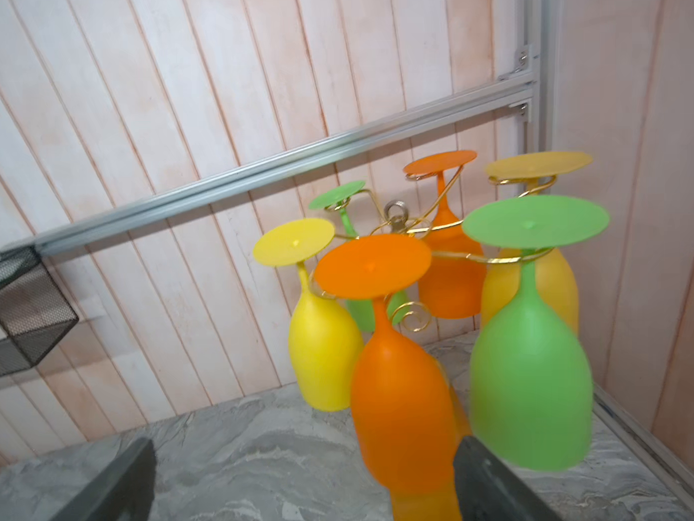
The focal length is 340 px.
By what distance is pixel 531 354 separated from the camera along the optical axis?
0.240 m

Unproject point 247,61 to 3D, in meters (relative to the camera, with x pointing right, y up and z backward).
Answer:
(-0.139, 0.256, -0.450)

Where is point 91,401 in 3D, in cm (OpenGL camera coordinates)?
(-50.8, -26.4, -60.3)

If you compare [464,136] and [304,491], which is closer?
[304,491]

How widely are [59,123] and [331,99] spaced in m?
0.391

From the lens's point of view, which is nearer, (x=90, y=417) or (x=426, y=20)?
(x=426, y=20)

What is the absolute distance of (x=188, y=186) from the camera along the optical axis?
1.480 feet

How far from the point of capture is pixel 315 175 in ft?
1.719

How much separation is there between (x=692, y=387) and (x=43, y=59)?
0.880 meters

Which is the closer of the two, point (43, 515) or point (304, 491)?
point (304, 491)

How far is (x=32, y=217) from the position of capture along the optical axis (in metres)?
0.468

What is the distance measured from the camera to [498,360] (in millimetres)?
251

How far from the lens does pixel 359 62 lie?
18.63 inches

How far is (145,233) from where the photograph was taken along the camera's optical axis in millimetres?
511

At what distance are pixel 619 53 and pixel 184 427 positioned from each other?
31.47 inches

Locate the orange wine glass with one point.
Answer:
[402, 405]

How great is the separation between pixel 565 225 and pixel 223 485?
532mm

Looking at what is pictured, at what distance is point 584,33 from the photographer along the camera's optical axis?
0.435 meters
